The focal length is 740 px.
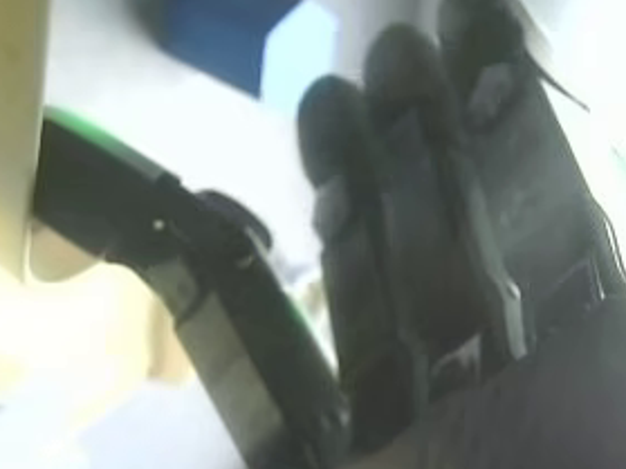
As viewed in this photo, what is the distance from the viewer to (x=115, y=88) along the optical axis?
0.208 meters

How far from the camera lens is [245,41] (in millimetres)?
196

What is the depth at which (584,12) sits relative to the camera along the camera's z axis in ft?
0.912

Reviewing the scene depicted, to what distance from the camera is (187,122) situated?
0.772 ft

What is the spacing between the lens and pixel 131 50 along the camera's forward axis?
0.207m

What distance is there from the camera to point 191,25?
0.675 feet
